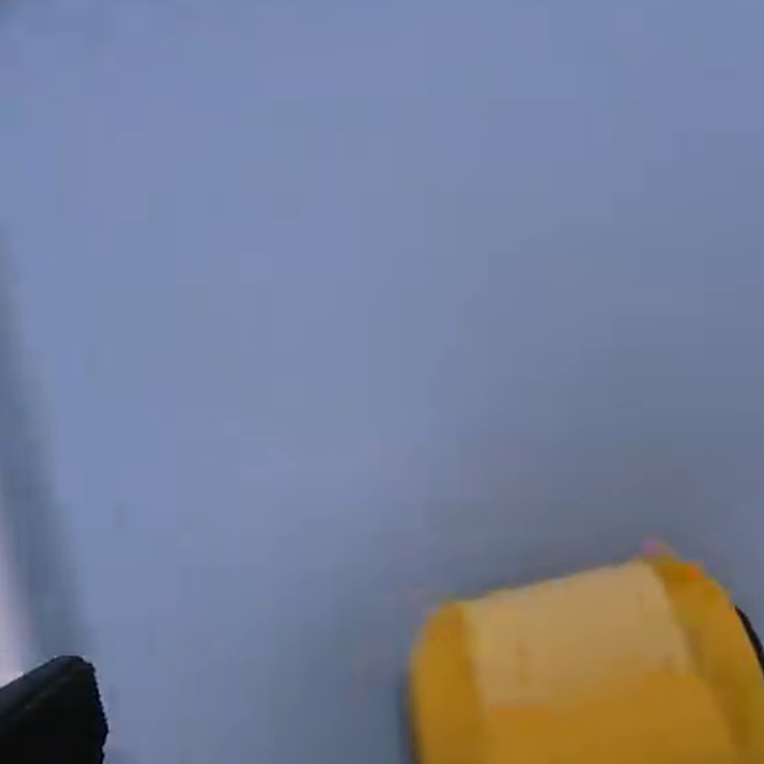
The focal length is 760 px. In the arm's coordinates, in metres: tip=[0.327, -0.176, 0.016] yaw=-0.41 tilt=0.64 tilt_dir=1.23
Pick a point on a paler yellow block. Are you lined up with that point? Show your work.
Paler yellow block: pixel (596, 732)
Spot straight below the gripper: (473, 669)
Gap right in the image ~ 0.018 m
Gap up in the image ~ -0.009 m
Image right, in the arm's axes = (cos(yaw), sin(yaw)) = (cos(-0.41), sin(-0.41)) = (0.917, -0.399)
Image up, in the arm's axes = (-sin(yaw), cos(yaw)) = (0.399, 0.917)
Move = gap right * image right + gap up * image up = 0.018 * (0.917, -0.399) + (-0.009) * (0.399, 0.917) = (0.013, -0.015) m
Target = tip + move = (0.327, -0.176) + (0.013, -0.015) = (0.340, -0.191) m
Distance to move = sqrt(0.013**2 + (-0.015)**2) = 0.01985 m
Lined up (within 0.02 m)? 0.01985 < 0.02, so yes
